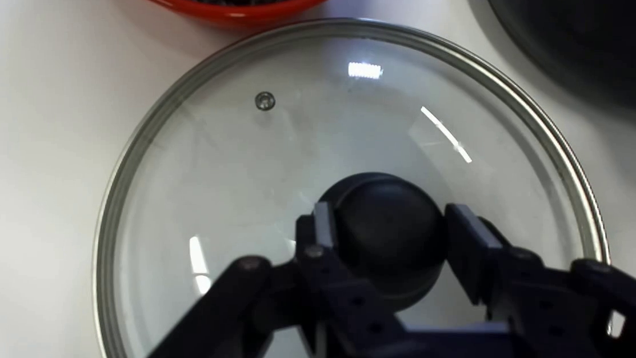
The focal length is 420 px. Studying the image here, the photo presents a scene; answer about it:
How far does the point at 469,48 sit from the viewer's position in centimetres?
26.5

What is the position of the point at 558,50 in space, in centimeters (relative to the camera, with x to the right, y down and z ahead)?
(13.6, -7.3, 24.0)

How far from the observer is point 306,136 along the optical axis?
0.229 m

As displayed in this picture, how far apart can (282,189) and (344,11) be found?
11.9cm

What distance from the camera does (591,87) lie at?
0.805ft

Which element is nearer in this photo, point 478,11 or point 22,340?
point 22,340

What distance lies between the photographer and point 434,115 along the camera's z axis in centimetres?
24.3

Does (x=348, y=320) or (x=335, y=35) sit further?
(x=335, y=35)

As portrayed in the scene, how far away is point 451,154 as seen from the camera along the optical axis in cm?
23.9

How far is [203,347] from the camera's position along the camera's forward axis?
0.089m

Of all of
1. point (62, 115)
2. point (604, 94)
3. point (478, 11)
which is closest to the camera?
point (62, 115)

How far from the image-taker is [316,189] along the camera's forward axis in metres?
0.223

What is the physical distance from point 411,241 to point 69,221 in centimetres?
16.8

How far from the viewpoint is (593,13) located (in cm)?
20.9

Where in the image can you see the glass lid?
[219,171]

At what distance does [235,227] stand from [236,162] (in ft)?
0.113

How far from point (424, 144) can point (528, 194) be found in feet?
0.215

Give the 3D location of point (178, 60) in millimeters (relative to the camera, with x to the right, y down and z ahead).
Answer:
(-79, -67, 236)
